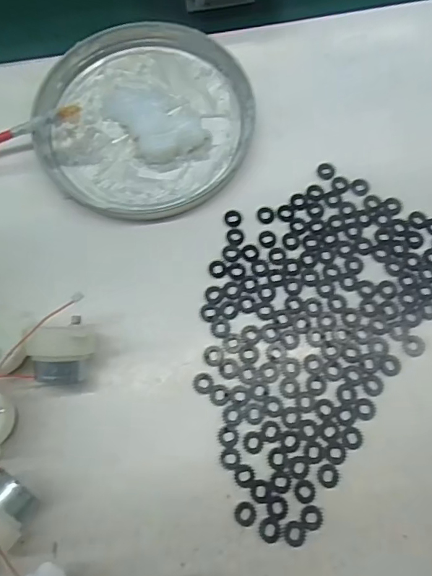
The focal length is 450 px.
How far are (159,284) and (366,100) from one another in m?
0.170

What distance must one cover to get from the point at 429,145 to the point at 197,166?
0.138m

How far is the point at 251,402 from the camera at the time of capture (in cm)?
22.8

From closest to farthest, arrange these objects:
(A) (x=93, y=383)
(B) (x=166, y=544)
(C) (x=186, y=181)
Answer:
(B) (x=166, y=544) → (A) (x=93, y=383) → (C) (x=186, y=181)

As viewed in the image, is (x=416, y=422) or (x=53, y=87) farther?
(x=53, y=87)

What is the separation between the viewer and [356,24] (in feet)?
0.976

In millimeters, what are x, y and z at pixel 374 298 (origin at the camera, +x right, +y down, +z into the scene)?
(85, 5, 242)

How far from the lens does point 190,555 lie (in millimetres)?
208

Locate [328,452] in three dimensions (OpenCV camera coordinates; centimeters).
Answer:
(5.4, 8.0, 22.0)

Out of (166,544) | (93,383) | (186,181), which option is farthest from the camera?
(186,181)

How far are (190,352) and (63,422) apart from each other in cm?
7.4

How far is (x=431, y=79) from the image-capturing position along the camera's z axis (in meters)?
0.279

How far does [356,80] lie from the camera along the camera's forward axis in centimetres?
28.4

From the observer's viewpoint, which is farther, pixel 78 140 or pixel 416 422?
pixel 78 140

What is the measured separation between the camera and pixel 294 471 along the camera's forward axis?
218 mm

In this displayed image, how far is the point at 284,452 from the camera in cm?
22.1

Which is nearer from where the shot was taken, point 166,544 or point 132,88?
point 166,544

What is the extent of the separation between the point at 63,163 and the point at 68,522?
0.197 m

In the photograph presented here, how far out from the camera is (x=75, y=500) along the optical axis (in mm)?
220

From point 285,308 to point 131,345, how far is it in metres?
0.085

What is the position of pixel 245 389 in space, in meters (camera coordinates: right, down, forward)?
(0.015, 0.051, 0.230)

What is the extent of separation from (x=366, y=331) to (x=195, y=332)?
3.54 inches

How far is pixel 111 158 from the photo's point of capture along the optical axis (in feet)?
0.907
